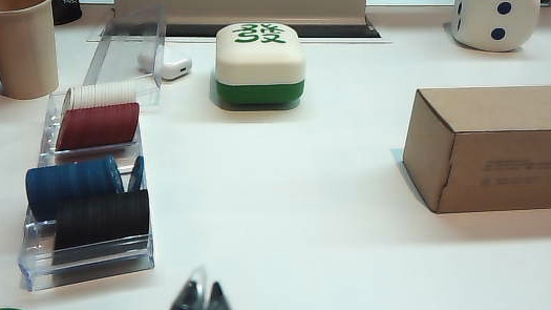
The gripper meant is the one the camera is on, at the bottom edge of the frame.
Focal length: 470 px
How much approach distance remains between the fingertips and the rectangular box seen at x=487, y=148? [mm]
200

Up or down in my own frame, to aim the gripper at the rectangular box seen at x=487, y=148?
down

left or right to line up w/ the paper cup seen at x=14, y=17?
left

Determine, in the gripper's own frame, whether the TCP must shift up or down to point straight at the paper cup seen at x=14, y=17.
down

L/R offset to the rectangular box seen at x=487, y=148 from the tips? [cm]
right: 16.4

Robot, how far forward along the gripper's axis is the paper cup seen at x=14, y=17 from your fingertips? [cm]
35.5

